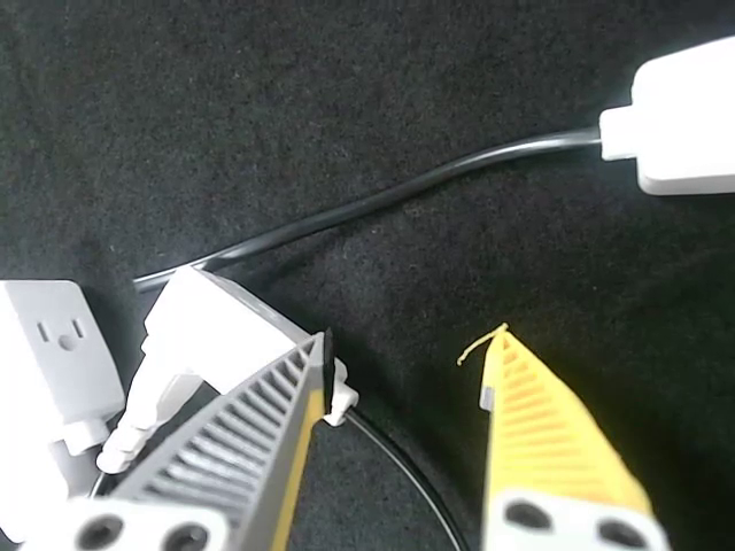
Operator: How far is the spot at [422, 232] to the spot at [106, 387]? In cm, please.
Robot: 11.2 cm
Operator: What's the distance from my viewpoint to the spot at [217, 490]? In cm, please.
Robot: 8.0 cm
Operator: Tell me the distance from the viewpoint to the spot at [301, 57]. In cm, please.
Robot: 17.0 cm
